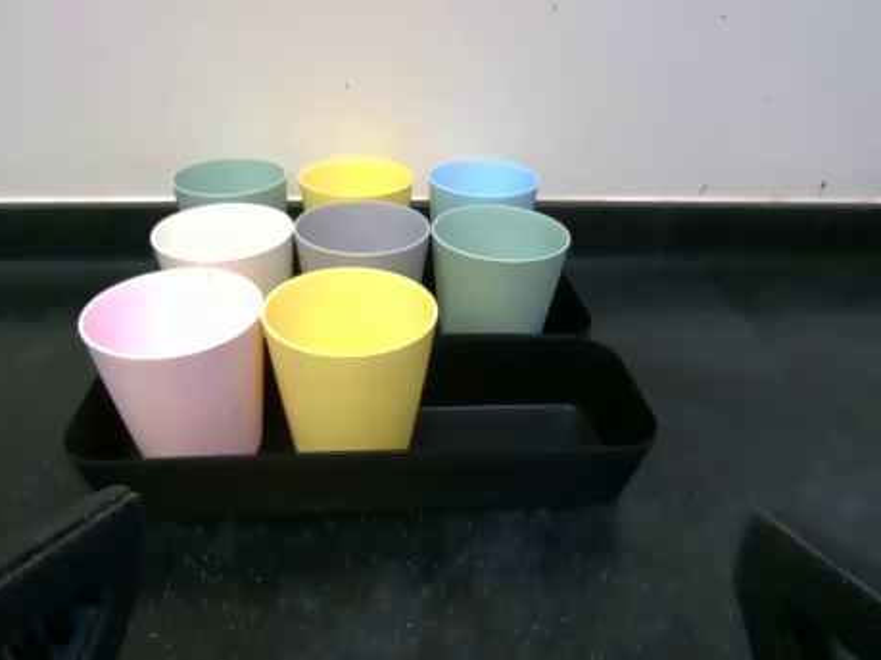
quick one: in the image, would the yellow cup located at x=348, y=317 go down or up to get to the black tray located at x=534, y=428?
Answer:
down
On screen, must the black tray located at x=534, y=428 move down or up to reach the green cup located at x=501, y=242?
Answer:
up
Quick one: the green cup located at x=501, y=242 narrower than 3 cm?
Answer:
no
The yellow cup located at x=348, y=317 stays put; if you carried the green cup located at x=501, y=242 there, would you move it right or left across the image?
Answer:
left
Is the yellow cup located at x=348, y=317 over 3 cm across?
Answer:
yes
Along the horizontal axis of the image, is the yellow cup located at x=348, y=317 left or right of the black tray located at x=534, y=428?
Answer:
left
